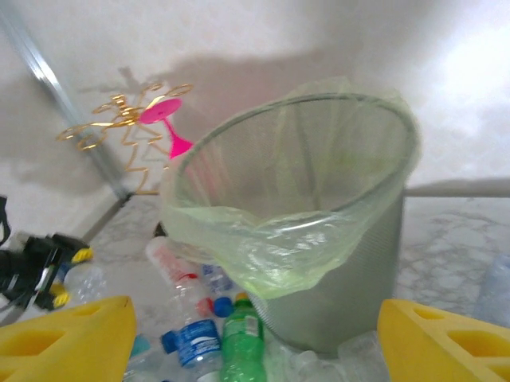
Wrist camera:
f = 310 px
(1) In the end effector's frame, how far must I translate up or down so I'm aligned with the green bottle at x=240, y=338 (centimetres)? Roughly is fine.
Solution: Down 29cm.
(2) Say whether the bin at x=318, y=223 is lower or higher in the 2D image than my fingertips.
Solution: Higher.
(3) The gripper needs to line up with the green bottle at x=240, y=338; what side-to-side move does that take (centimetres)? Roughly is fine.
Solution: Left 2cm.
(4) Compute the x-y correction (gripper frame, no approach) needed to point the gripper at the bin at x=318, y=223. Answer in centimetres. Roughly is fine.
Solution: Right 5cm and down 5cm.
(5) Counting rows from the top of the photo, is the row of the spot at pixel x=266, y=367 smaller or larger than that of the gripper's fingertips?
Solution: Larger.
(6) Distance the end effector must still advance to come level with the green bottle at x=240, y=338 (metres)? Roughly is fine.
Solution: Around 0.24m.
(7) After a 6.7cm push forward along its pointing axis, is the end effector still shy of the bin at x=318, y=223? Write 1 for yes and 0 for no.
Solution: 1
